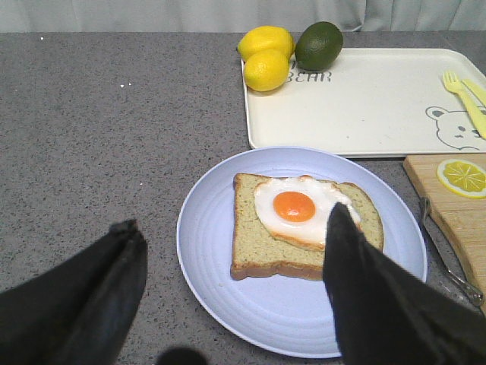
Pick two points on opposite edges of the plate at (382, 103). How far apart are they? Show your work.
Physical size ≈ 31.4 cm
Opposite edges: (245, 102), (460, 102)
Apparent size = 460 - 245 = 215 px
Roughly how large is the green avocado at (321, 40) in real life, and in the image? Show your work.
Physical size ≈ 8.1 cm
Opposite edges: (303, 69), (333, 24)
Apparent size = √((333 - 303)² + (69 - 24)²) = 54 px
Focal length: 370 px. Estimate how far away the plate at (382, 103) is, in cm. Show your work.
Depth = focal length × physical size / apparent size = 370 × 31.4 / 215 = 54.0 cm
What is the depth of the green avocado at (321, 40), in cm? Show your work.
Depth = focal length × physical size / apparent size = 370 × 8.1 / 54 = 55.5 cm
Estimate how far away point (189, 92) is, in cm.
55.4
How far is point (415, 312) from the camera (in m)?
0.071
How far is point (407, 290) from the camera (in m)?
0.076
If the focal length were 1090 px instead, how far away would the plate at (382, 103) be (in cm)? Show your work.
Depth = focal length × physical size / apparent size = 1090 × 31.4 / 215 = 159.2 cm
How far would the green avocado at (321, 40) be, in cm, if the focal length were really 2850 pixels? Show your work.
Depth = focal length × physical size / apparent size = 2850 × 8.1 / 54 = 427.5 cm
